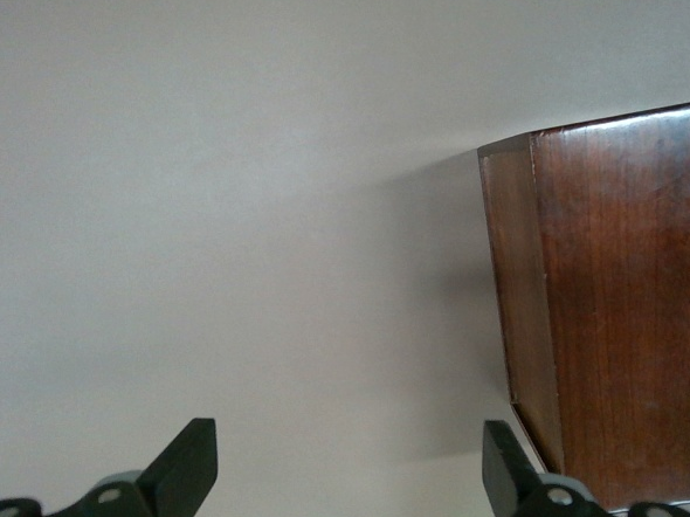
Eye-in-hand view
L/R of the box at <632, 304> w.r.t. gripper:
right
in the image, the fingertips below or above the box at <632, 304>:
below
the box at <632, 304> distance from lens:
0.37 m
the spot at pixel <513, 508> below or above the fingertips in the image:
below
